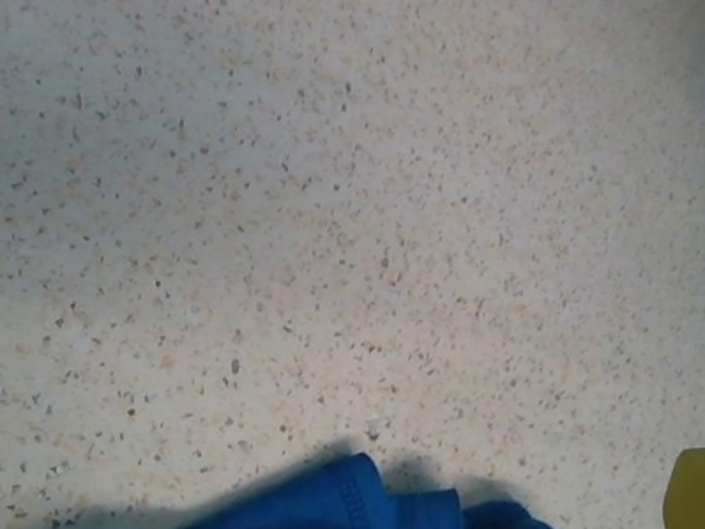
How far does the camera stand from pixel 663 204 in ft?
1.425

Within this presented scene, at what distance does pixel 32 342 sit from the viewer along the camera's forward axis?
217 mm

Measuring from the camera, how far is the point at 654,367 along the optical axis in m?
0.387

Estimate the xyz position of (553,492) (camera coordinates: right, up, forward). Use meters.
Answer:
(0.092, -0.104, 0.324)

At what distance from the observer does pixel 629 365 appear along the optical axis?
1.231 feet

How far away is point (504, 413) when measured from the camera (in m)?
0.319

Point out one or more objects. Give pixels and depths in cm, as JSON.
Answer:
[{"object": "stitched hem", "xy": [357, 505], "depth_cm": 25.0}]

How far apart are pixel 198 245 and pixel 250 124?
0.059 metres

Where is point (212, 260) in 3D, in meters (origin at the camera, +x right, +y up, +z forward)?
(-0.053, 0.001, 0.259)

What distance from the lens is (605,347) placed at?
368 mm

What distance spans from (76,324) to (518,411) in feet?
0.657

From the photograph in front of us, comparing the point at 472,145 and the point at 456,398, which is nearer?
the point at 456,398

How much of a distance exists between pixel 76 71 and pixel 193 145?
2.00 inches

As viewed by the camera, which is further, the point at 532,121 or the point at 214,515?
the point at 532,121

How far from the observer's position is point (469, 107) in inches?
14.11

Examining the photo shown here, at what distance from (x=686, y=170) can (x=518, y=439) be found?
0.801 ft

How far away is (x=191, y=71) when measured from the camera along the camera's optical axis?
0.896ft

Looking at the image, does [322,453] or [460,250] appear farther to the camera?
[460,250]
